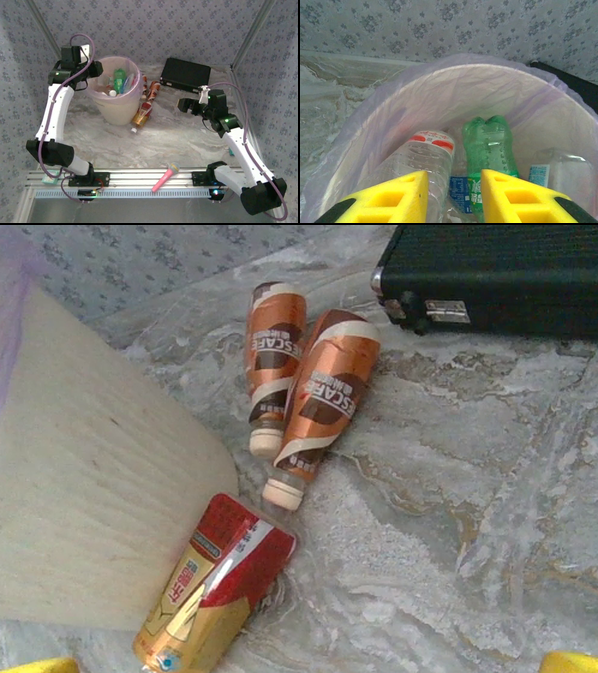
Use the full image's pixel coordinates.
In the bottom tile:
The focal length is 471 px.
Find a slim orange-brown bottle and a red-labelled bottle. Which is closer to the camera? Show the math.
Slim orange-brown bottle: at (275, 358), depth ≈ 42.1 cm
Red-labelled bottle: at (213, 591), depth ≈ 33.9 cm
Depths: 33.9 < 42.1
Closer to the camera: red-labelled bottle
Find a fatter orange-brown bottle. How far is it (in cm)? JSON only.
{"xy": [329, 381], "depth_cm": 37.0}
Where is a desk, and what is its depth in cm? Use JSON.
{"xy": [484, 574], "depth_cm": 30.3}
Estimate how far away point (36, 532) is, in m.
0.28
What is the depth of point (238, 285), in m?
0.59
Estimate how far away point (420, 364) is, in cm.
39.3
